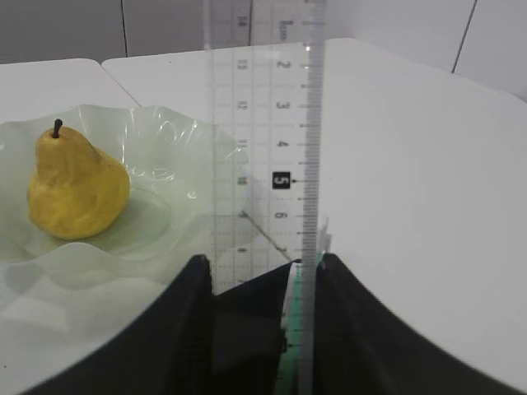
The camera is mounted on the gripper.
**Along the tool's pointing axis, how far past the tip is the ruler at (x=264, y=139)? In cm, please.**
1.0

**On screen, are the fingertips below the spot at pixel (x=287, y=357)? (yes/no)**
no

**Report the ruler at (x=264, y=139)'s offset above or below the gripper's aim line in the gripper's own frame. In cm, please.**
up: 3.7

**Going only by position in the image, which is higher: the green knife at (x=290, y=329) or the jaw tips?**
the jaw tips

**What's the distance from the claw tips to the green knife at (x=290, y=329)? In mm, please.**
24

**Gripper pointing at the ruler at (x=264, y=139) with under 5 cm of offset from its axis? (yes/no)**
yes

